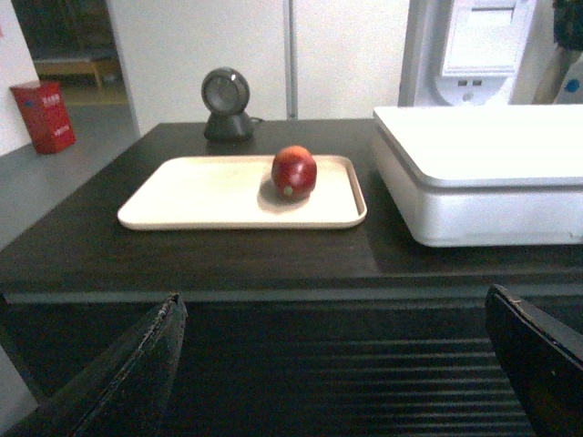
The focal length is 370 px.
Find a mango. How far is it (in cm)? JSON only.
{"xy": [293, 172], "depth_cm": 46.3}
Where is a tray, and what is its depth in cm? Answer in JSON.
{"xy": [210, 195], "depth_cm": 51.3}
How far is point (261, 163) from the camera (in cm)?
60.7
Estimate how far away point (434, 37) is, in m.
0.588
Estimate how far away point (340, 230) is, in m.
0.426
